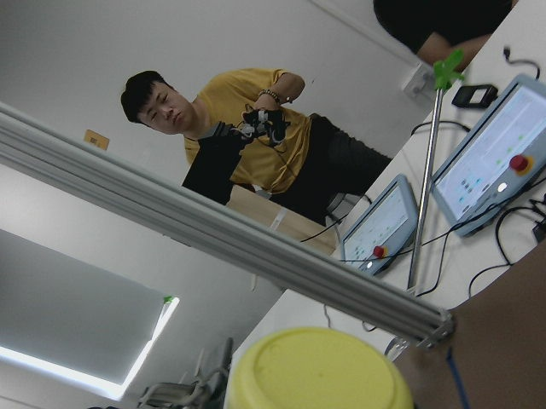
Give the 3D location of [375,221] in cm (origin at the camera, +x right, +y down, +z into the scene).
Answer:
(28.1, 5.2, 109.1)

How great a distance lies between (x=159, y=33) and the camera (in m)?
2.227

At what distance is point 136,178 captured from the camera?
0.462m

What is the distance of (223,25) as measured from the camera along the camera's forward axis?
2.184 meters

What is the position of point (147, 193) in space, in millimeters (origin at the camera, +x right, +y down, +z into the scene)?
(-152, -11, 472)

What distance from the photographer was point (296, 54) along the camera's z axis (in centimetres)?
224.5

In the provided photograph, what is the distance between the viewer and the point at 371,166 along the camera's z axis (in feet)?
4.692

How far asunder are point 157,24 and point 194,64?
0.930 ft

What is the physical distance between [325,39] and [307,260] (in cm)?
196.3

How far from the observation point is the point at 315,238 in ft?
4.295

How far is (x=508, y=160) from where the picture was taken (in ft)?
2.411

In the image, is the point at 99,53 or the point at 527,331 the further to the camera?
the point at 99,53

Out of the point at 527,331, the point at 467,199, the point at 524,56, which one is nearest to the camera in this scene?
the point at 527,331

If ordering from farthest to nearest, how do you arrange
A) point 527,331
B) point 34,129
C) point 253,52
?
1. point 253,52
2. point 527,331
3. point 34,129

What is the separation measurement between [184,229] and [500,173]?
0.598m

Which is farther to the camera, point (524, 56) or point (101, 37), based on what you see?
point (101, 37)

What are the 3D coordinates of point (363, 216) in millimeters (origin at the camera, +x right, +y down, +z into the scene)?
(263, 38, 1167)

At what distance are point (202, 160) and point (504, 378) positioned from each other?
2.997ft

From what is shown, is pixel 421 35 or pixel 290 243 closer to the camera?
pixel 290 243

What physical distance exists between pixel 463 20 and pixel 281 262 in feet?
3.898

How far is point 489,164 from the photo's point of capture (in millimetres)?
778

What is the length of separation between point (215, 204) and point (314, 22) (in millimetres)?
1947

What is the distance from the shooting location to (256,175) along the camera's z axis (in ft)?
5.531
